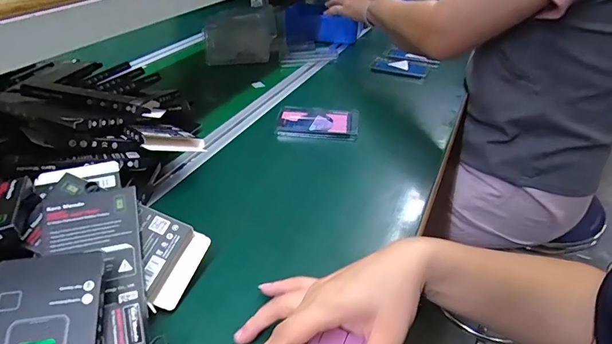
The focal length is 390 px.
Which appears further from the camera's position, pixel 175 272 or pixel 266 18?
pixel 266 18

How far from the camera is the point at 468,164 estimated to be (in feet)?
2.380

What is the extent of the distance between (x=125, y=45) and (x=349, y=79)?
1.717ft

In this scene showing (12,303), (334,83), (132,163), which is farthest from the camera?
(334,83)

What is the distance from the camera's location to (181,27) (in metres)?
0.920

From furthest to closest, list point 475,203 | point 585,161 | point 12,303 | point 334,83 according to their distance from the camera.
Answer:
point 334,83, point 475,203, point 585,161, point 12,303

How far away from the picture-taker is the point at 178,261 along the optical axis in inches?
14.56

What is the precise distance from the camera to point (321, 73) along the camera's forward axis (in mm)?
829

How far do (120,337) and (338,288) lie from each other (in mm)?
168

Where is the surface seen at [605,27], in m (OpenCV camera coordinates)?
(0.415, -0.200, 0.543)

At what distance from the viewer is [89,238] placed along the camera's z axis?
340 mm

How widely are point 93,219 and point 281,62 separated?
0.581m

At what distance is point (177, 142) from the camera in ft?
1.587

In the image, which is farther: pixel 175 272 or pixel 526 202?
pixel 526 202

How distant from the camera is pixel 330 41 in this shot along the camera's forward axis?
38.17 inches

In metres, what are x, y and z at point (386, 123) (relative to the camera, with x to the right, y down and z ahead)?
(0.167, -0.100, 0.813)

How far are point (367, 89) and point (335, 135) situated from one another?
26.5 centimetres

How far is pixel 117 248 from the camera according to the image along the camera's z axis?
338 mm

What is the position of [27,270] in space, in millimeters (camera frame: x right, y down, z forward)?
(-211, 74, 297)

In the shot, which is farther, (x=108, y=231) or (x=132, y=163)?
(x=132, y=163)

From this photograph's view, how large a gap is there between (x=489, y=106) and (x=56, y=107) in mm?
636

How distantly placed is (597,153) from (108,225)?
0.711 m

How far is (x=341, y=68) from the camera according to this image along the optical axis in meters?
0.827
